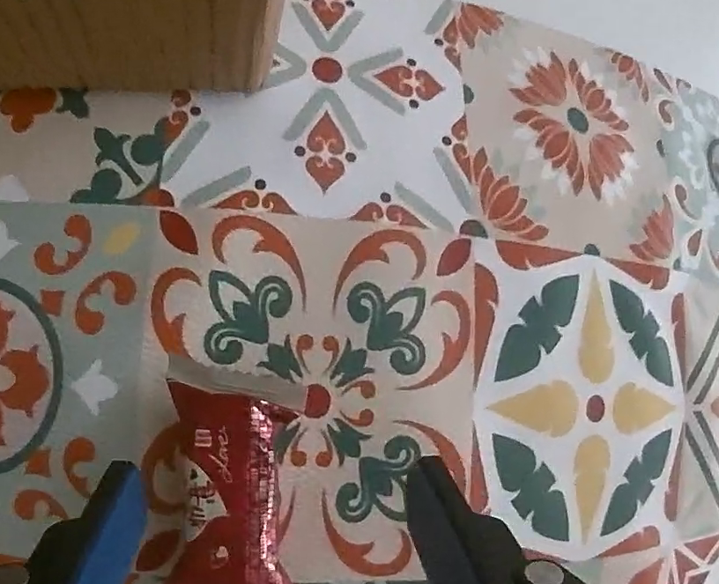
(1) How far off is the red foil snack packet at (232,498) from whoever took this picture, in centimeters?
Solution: approximately 11.4 centimeters
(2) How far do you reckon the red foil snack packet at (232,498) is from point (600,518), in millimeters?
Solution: approximately 121 millimeters
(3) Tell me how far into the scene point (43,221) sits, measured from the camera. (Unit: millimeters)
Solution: approximately 131 millimeters
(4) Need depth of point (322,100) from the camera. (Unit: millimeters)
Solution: approximately 158 millimeters
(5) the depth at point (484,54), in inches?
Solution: approximately 7.0 inches
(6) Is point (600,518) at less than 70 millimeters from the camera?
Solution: no
